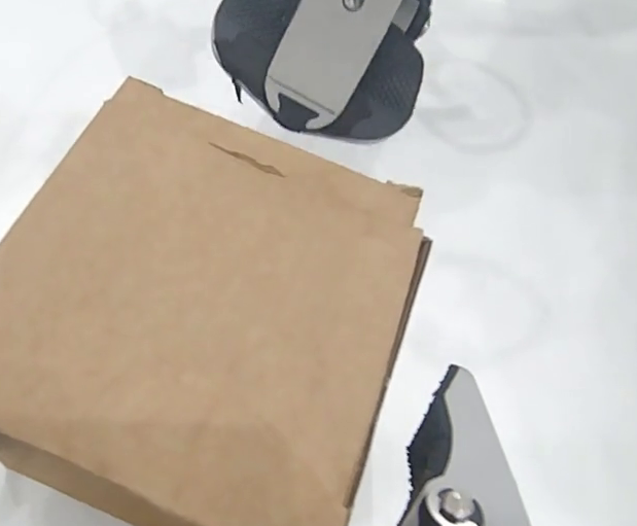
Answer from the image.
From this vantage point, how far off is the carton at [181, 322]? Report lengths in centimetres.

9.1

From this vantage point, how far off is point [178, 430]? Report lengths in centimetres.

7.9

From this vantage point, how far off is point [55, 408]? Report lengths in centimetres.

7.3

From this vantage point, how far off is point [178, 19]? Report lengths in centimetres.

26.8

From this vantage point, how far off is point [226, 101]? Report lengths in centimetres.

24.6

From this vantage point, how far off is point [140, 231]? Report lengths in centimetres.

10.0

